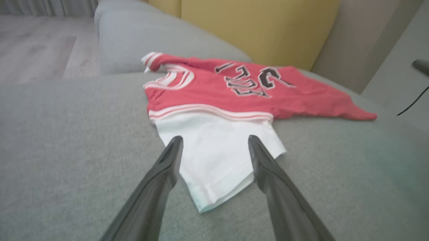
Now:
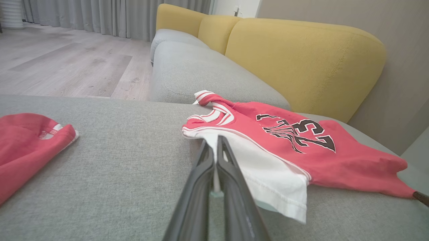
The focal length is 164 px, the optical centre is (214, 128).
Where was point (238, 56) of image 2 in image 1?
[194, 17]
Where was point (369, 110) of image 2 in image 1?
[327, 56]
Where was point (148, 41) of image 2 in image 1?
[92, 15]
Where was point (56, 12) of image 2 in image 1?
out of view
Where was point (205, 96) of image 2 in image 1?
[155, 58]
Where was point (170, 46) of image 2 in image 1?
[114, 14]
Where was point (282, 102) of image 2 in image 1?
[244, 59]
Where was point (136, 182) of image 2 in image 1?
[66, 157]
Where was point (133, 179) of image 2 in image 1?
[62, 154]
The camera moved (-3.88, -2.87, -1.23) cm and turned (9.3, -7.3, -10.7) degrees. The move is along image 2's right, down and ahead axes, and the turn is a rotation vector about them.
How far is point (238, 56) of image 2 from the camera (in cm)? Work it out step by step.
In image 1: (194, 17)
Lens distortion: small
With the camera's turn undone = (194, 17) rotated by (-9.3, 7.3, 10.7) degrees = (232, 52)
Disparity in x = 232 - 238 = -6 px, too small to triangulate
Depth by eye: about 127.4 cm
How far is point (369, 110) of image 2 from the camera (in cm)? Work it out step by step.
In image 1: (327, 56)
Lens distortion: too large to triangulate
Depth by eye: about 73.3 cm
